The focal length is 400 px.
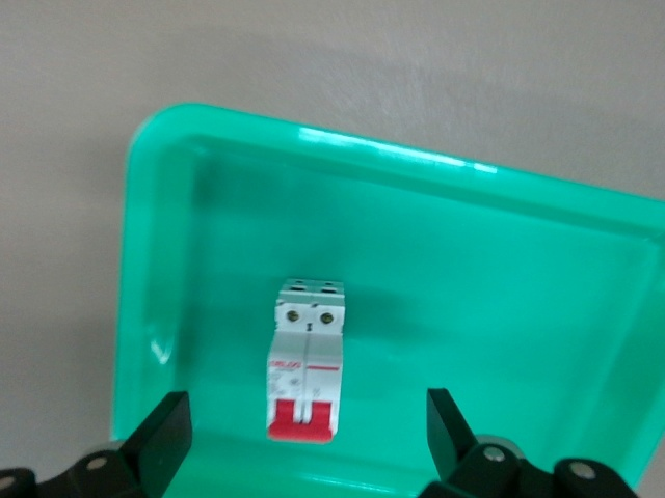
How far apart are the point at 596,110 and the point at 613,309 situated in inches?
4.81

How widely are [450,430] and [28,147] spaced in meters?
0.263

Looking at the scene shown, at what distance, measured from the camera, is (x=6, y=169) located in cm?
23.2

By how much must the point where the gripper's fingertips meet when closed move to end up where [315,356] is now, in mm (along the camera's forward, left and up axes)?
(30, -1, 9)

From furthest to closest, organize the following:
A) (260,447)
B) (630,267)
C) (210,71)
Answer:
(260,447) > (630,267) > (210,71)

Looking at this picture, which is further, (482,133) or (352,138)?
(482,133)

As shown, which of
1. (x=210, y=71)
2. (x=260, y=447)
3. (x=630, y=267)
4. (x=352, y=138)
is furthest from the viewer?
(x=260, y=447)

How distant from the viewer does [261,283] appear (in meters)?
0.249

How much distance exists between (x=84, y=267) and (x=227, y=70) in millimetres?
149

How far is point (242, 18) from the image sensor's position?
0.687 feet

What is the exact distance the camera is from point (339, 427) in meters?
0.276

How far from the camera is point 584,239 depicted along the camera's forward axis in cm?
23.8

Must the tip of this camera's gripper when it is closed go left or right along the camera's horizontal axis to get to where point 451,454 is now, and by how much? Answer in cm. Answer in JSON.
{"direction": "right", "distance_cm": 4.5}

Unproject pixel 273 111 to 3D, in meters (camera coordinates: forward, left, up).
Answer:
(0.223, 0.034, 0.077)

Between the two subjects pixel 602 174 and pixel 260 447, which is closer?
pixel 602 174

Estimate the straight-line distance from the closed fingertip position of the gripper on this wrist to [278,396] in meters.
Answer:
0.038

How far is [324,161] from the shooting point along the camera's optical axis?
0.684ft

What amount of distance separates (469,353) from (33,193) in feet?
0.934

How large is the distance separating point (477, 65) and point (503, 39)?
0.018 m

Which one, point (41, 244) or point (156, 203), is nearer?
point (156, 203)

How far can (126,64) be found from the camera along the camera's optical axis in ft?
0.709

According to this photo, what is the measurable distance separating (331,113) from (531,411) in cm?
23.4

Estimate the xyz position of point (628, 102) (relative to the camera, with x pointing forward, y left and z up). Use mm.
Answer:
(218, -160, 81)

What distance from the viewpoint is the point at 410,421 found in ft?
0.900

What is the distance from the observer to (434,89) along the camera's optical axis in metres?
0.218

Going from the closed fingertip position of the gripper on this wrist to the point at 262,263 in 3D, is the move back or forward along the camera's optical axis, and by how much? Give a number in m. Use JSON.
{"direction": "forward", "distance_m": 0.081}

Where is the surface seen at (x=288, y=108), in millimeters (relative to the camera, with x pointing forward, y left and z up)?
(222, 26, 79)
